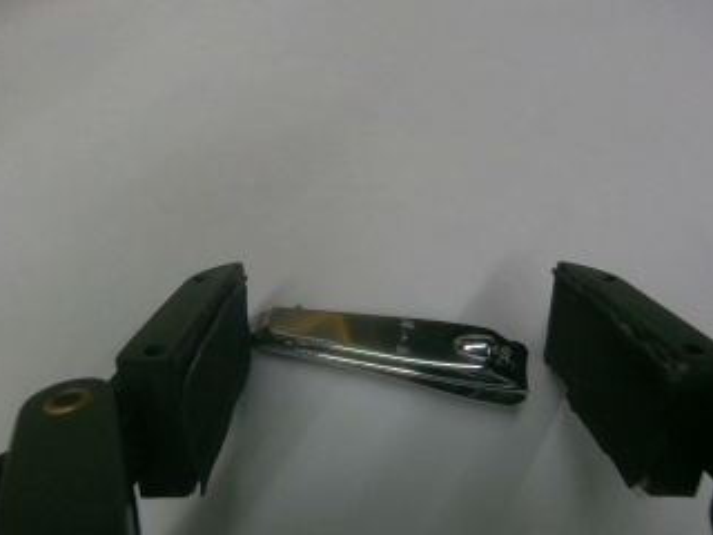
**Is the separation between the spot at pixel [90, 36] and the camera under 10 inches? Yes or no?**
yes

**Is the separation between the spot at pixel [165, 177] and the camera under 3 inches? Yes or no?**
no

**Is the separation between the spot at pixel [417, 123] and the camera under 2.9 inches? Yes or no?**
no

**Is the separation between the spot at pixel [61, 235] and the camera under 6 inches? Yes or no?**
yes

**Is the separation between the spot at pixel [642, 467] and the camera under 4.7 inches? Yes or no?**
yes

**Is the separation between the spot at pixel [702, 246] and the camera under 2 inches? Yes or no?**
no

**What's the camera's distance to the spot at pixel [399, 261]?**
4.9 inches

